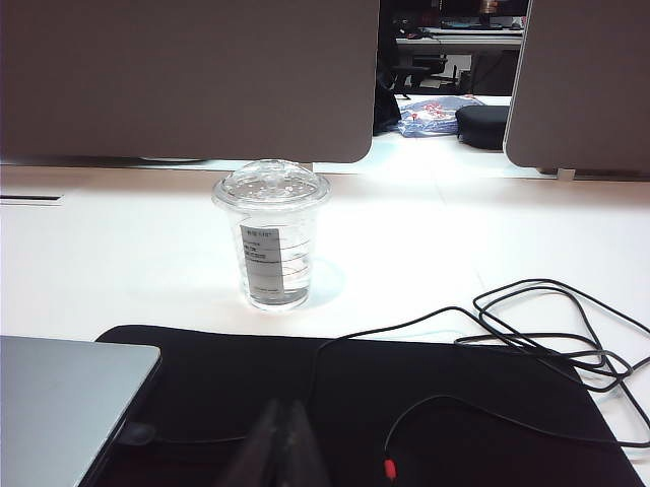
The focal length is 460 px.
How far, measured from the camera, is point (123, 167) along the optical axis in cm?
74.4

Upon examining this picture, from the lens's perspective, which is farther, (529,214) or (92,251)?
(529,214)

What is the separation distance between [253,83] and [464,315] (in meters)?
0.46

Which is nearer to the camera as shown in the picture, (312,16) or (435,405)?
(435,405)

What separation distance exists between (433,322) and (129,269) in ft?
0.99

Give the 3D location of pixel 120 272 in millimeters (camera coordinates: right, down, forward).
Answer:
(-209, 30, 461)

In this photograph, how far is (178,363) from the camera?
1.095ft

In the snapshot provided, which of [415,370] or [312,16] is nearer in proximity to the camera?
[415,370]

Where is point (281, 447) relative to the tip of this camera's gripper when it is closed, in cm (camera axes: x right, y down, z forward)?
(-1.9, 7.9, 16.5)

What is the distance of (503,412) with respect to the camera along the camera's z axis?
0.30 metres

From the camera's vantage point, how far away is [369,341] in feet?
1.19

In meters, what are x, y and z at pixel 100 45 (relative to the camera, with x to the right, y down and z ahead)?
(-0.321, -0.275, 0.646)

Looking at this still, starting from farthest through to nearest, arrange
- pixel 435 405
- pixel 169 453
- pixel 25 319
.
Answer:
pixel 25 319
pixel 435 405
pixel 169 453

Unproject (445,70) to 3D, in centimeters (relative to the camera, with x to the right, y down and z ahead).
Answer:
(90.6, -135.9, 366.8)

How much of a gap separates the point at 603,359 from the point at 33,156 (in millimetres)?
836

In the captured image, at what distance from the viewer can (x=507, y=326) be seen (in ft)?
1.27

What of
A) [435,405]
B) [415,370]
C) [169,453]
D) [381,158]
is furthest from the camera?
[381,158]

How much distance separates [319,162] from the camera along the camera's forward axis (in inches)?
28.79

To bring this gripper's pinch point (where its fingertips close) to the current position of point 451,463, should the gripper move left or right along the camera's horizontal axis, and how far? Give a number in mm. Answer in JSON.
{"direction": "right", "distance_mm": 78}

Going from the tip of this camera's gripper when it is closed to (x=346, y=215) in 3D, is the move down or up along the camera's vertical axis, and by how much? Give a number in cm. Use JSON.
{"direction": "up", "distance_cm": 7.1}

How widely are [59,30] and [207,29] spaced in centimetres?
20.5

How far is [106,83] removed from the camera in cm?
67.2

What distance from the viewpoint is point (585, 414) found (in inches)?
11.78

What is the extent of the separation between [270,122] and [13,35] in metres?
0.37

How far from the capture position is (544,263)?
1.620ft

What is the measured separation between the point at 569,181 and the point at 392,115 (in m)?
0.40

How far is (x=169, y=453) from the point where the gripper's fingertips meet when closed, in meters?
0.21
